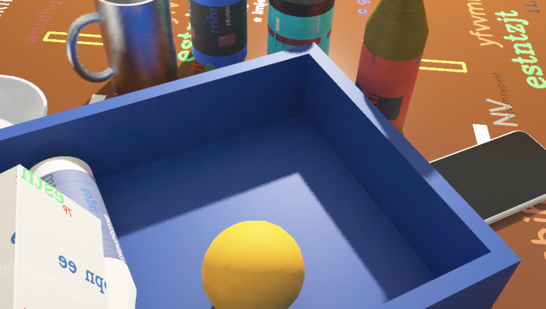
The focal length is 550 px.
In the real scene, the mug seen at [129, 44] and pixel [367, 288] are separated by 12 in, point to point.
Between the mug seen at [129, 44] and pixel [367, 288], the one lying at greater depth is the mug seen at [129, 44].
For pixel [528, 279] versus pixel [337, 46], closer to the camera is pixel [528, 279].
